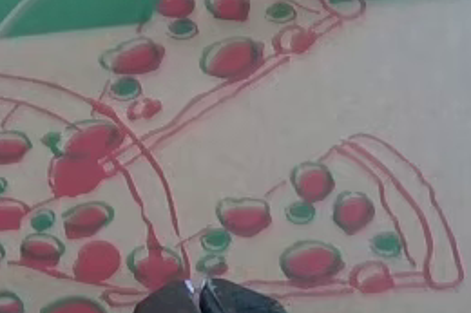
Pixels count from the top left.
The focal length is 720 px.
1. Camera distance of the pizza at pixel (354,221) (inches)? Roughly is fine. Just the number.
4
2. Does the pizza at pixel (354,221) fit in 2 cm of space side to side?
no
